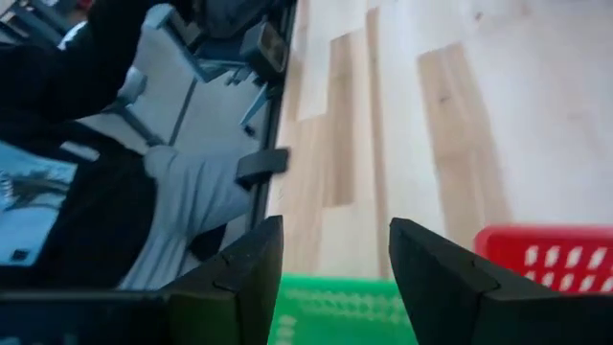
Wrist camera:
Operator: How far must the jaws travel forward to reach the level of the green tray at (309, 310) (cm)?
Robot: ~4.0 cm
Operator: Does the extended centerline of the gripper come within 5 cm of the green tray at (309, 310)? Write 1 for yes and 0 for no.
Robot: 0
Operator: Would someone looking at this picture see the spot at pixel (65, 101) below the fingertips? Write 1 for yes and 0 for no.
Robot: 0
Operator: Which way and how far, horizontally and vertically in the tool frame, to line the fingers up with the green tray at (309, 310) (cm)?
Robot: 0.9 cm left, 7.7 cm down
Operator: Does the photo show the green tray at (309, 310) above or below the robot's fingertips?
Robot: below
